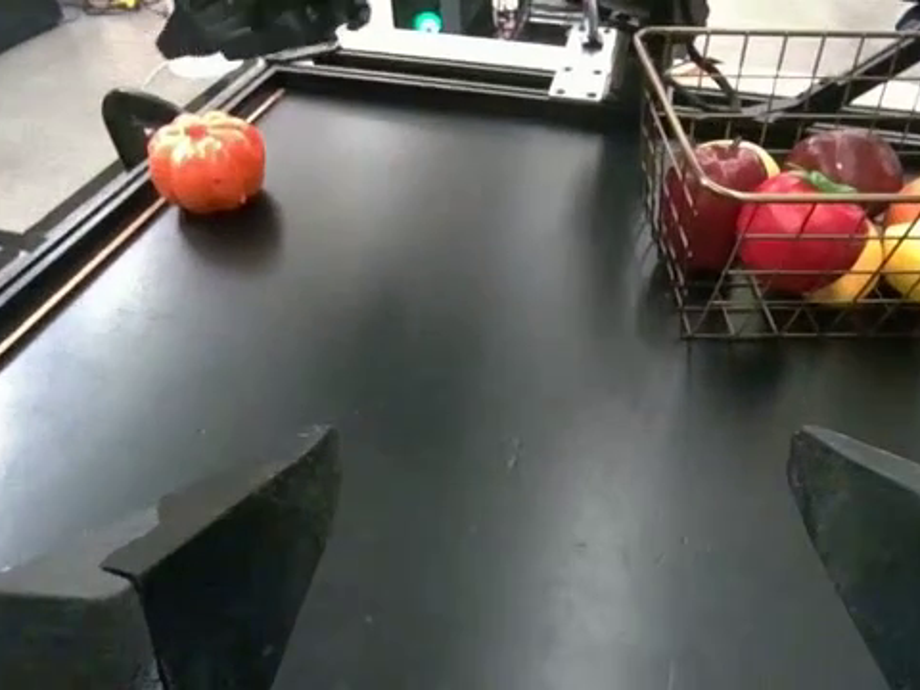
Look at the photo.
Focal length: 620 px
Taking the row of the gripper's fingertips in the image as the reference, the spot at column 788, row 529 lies below it.
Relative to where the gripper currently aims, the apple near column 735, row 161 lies 12.3 centimetres to the right and 3.5 centimetres up.
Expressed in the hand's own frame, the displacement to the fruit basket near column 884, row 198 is 17.5 centimetres to the right, 2.2 centimetres up and 22.3 centimetres forward.
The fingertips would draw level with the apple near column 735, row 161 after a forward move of 30.1 centimetres.
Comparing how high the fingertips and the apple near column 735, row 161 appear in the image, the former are lower.
